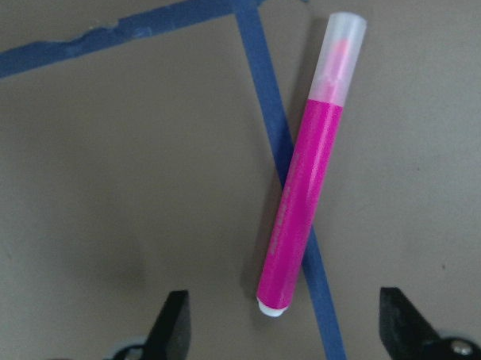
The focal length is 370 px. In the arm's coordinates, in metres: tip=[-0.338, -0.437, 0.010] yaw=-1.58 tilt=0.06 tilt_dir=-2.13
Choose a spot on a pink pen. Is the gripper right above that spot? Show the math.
Pink pen: at (344, 34)
Spot straight below the gripper: (282, 300)
Gap right in the image ≈ 0.025 m
Gap up in the image ≈ 0.113 m
Image right, in the arm's axes = (cos(yaw), sin(yaw)) = (cos(-1.58), sin(-1.58)) = (-0.009, -1.000)
Image up, in the arm's axes = (-sin(yaw), cos(yaw)) = (1.000, -0.009)
Move = gap right * image right + gap up * image up = 0.025 * (-0.009, -1.000) + 0.113 * (1.000, -0.009) = (0.113, -0.026) m
Goal = tip + move = (-0.338, -0.437) + (0.113, -0.026) = (-0.225, -0.463) m
Length of the move = sqrt(0.113^2 + (-0.026)^2) = 0.116 m
Lined up (within 0.02 m)? 0.116 >= 0.02, so no
